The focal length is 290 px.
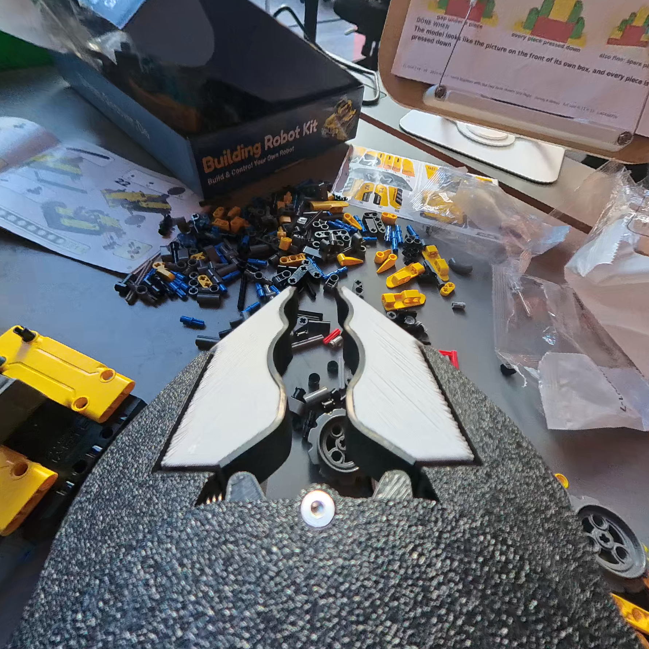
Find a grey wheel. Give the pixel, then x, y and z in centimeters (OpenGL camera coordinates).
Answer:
(332, 446), at (0.5, -6.9, -16.9)

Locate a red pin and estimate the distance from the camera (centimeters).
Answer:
[330,336], 21.2 centimeters

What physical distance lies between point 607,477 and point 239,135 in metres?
0.371

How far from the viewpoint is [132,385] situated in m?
0.153

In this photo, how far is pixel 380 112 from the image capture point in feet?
1.466

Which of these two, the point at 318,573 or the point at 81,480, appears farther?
the point at 81,480

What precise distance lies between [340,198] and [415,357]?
9.90 inches

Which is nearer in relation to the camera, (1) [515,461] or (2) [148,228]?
(1) [515,461]

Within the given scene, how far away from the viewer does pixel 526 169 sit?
0.389 metres

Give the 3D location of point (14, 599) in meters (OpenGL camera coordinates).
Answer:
(-0.133, -0.117, -0.126)

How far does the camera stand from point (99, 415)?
14.0 cm

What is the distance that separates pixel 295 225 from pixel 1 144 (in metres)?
0.288

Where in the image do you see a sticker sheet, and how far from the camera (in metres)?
(383, 183), 0.339 metres

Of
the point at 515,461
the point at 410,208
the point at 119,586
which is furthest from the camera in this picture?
the point at 410,208

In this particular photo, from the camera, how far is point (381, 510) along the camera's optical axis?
5.2cm

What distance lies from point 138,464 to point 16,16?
45.5 cm

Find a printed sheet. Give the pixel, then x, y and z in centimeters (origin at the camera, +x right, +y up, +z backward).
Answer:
(520, 46), at (19.6, 27.9, -29.1)

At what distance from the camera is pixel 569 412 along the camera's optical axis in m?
0.179

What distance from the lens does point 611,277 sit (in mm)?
189

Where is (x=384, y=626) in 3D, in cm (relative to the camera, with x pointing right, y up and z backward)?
(0.8, -4.0, -4.0)

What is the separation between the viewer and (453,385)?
8.3 cm

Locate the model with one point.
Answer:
[46, 399]
